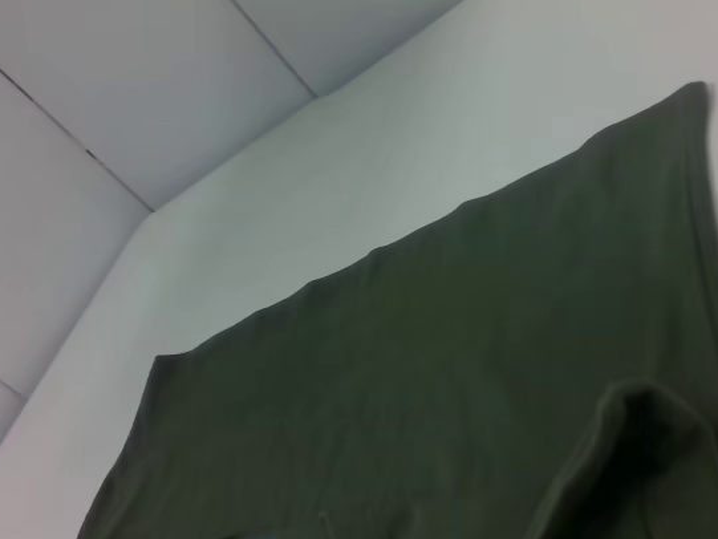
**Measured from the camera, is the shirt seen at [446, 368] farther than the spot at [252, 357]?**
No.

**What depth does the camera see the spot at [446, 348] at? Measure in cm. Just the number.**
48

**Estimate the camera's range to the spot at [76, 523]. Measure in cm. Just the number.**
67

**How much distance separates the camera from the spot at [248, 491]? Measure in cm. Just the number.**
52

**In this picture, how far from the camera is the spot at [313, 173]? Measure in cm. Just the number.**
87

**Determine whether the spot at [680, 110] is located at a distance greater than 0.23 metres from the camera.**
Yes.

